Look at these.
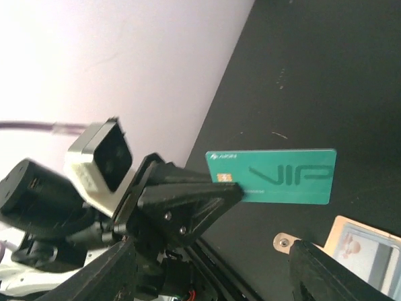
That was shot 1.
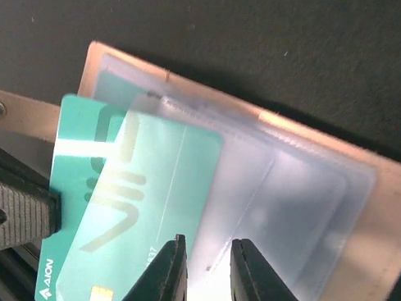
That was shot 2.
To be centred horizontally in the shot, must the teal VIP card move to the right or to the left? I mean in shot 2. right
